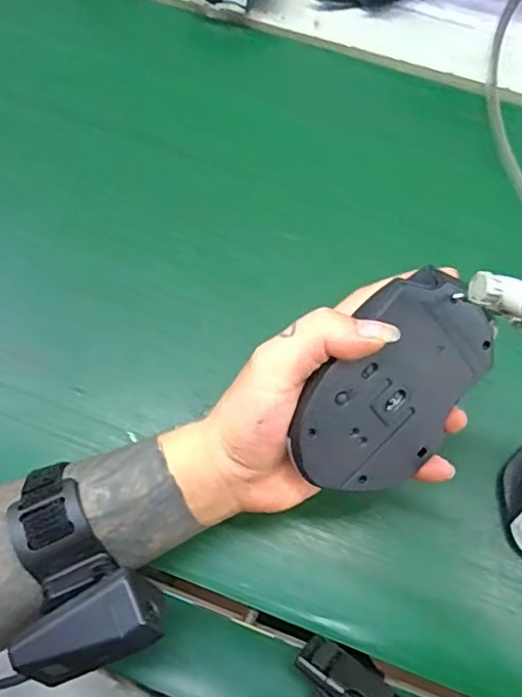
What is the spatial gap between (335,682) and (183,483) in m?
0.122

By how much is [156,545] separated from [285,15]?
16.07 inches

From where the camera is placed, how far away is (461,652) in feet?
1.082

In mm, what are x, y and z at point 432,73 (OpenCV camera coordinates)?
(131, -207, 492)

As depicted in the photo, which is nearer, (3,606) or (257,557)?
(3,606)

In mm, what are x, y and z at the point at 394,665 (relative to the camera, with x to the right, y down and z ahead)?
(75, 179, 328)

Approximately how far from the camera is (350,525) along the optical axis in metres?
0.366

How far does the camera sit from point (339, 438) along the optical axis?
28.2 centimetres

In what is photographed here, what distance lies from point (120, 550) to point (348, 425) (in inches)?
5.07

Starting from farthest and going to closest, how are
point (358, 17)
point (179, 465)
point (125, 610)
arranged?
point (358, 17)
point (179, 465)
point (125, 610)

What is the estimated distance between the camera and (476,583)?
0.347 m

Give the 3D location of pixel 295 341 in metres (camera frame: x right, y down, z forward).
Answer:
(0.015, -0.002, 0.263)

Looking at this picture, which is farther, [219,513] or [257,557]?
[257,557]

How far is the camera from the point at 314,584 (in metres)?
0.349

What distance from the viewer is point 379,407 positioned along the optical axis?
286mm

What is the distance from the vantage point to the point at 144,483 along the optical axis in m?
0.292

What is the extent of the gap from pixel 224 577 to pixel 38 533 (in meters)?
0.118

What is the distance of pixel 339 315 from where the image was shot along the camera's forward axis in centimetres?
26.5

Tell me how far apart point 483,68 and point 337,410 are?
33.3cm

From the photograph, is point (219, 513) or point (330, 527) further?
point (330, 527)

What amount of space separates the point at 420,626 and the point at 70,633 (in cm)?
19.3

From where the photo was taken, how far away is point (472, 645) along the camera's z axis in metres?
0.332

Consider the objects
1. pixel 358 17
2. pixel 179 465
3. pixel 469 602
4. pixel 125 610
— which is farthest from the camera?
pixel 358 17
